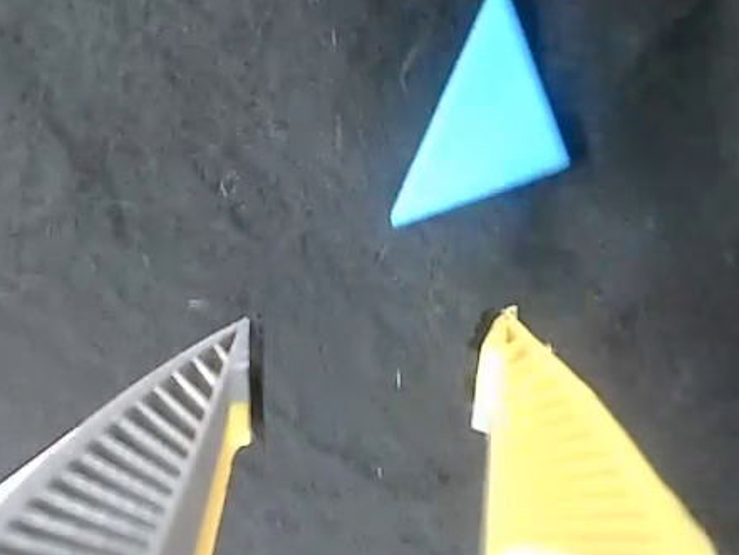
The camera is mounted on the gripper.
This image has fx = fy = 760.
Depth check: is point 444,67 in front of point 67,470 from the camera's point of view?
no

Between point 54,423 and the light blue triangle located at 486,114, what's closest to the camera?
the light blue triangle located at 486,114

What's the z-distance of point 413,430 from the camera? Round it.
roughly 19 cm

Depth to point 689,44, please. Round it.
roughly 14 cm

Point 79,180 closer than point 589,62?
no

How far apart, point to point, are point 589,62 and the light blue triangle located at 486,114? Round it.
roughly 2 cm

